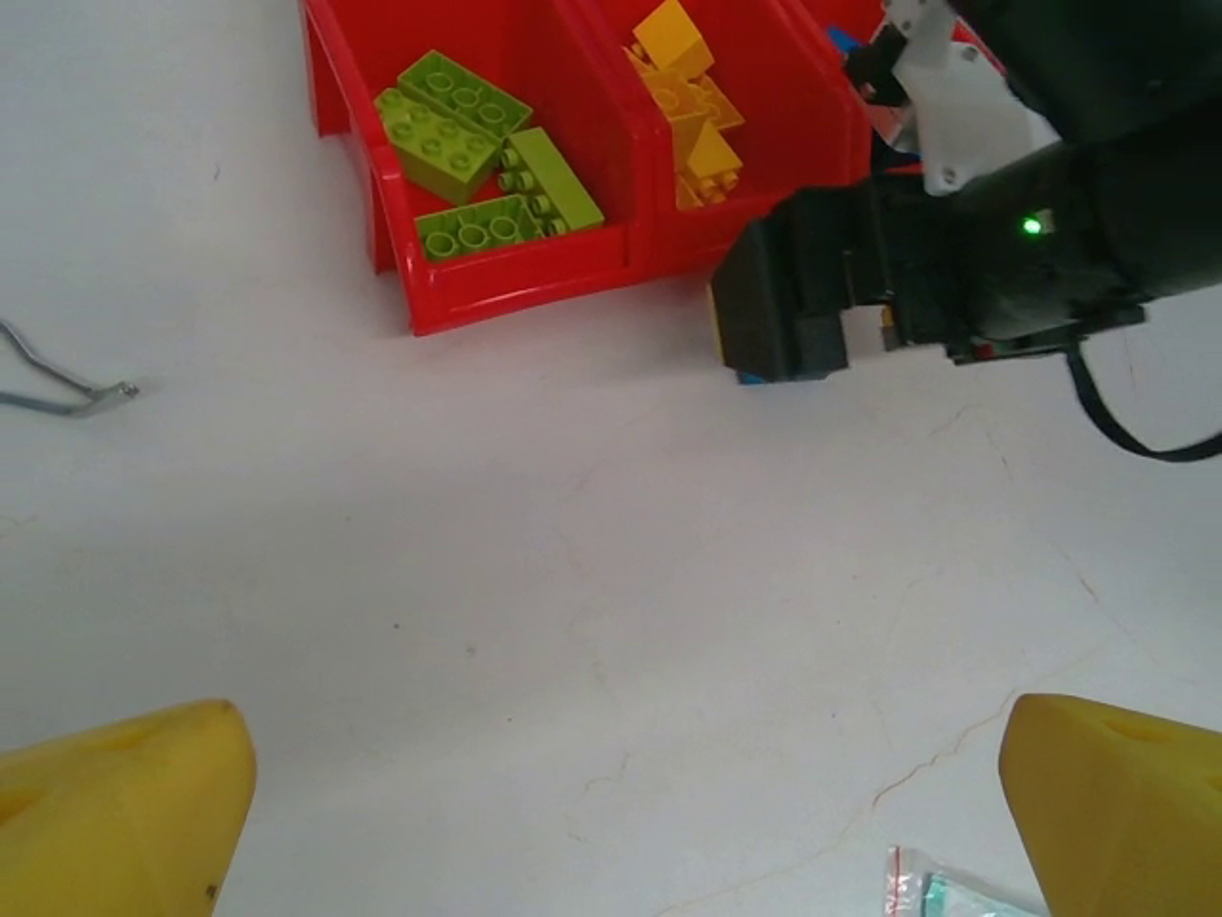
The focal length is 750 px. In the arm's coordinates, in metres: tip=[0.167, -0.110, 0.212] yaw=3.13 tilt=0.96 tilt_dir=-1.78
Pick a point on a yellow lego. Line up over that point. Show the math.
Yellow lego: at (669, 37)
Going straight down, the gripper lands at: (473, 808)
Gap right in the image ≈ 0.072 m
Gap up in the image ≈ 0.393 m
Image right, in the arm's axes = (cos(yaw), sin(yaw)) = (cos(3.13), sin(3.13)) = (-1.000, 0.012)
Image up, in the arm's axes = (-sin(yaw), cos(yaw)) = (-0.012, -1.000)
Move = gap right × image right + gap up × image up = 0.072 × (-1.000, 0.012) + 0.393 × (-0.012, -1.000) = (-0.077, -0.392) m
Goal = tip + move = (0.167, -0.110) + (-0.077, -0.392) = (0.090, -0.502) m
Length of the move = √((-0.077)² + (-0.392)²) = 0.399 m
Already lined up (within 0.02 m)? 0.399 ≥ 0.02, so no
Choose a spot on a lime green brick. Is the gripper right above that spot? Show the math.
Lime green brick: at (537, 170)
Going straight down, the gripper lands at: (473, 808)
Gap right in the image ≈ 0.004 m
Gap up in the image ≈ 0.274 m
Image right, in the arm's axes = (cos(yaw), sin(yaw)) = (cos(3.13), sin(3.13)) = (-1.000, 0.012)
Image up, in the arm's axes = (-sin(yaw), cos(yaw)) = (-0.012, -1.000)
Move = gap right × image right + gap up × image up = 0.004 × (-1.000, 0.012) + 0.274 × (-0.012, -1.000) = (-0.007, -0.274) m
Goal = tip + move = (0.167, -0.110) + (-0.007, -0.274) = (0.160, -0.384) m
Length of the move = √((-0.007)² + (-0.274)²) = 0.274 m
Lined up (within 0.02 m)? 0.274 ≥ 0.02, so no
